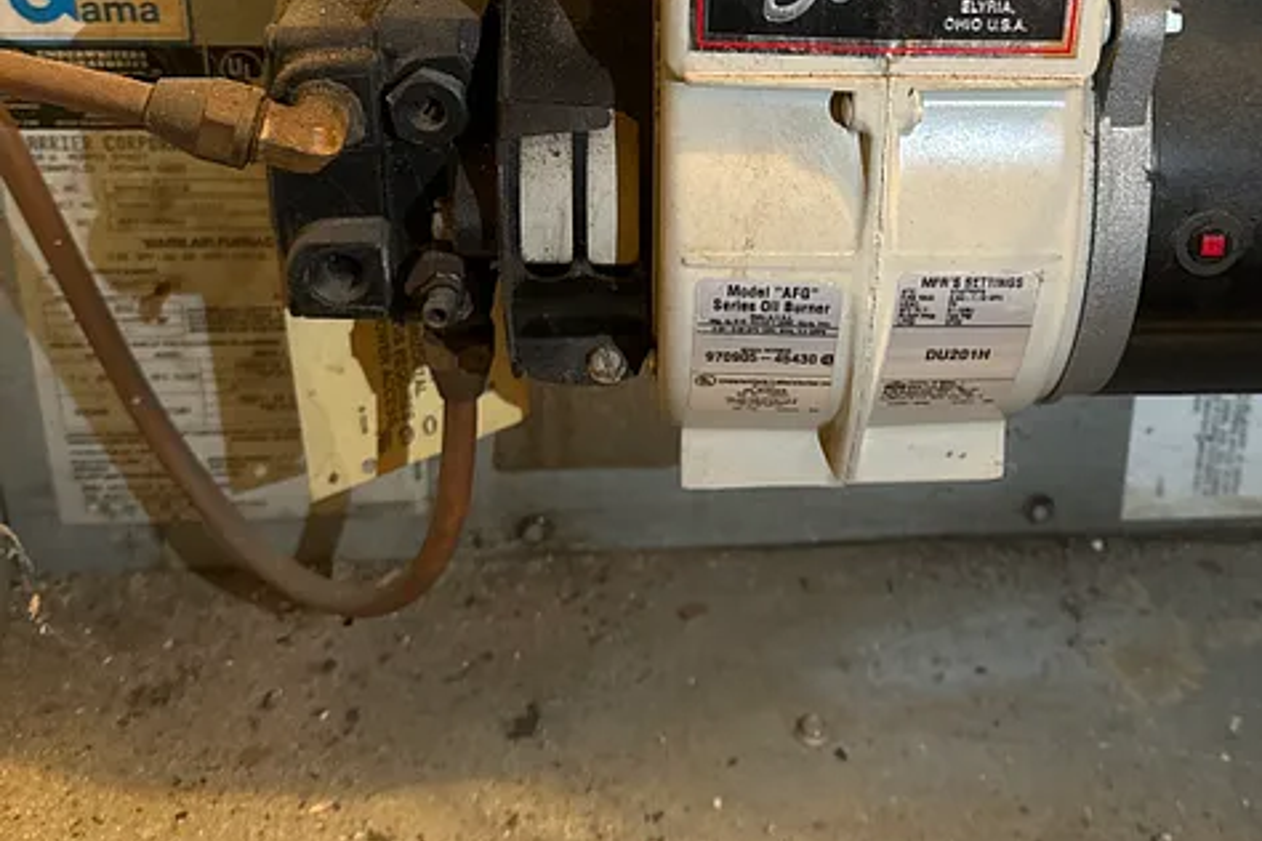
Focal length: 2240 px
Depth check: which is nearer the camera, the surface at (520, 570) or the brass fitting at (248, 123)? -> brass fitting at (248, 123)
I'd like the distance from the camera to the surface at (421, 296). (in centimeters) -> 70.4
Estimate the true distance between the surface at (717, 126) and the brass fitting at (248, 123). (in centimeters) -> 14.1
Work out how far the surface at (717, 126) is from the camera's viewpoint. (in centimeters) -> 62.8
Can you tell how far the surface at (760, 711) is from the camera (centimeters)? -> 85.4
Find the real distance, not the image one, between the surface at (760, 711) and the surface at (421, 296). (in centimeters) -> 24.6
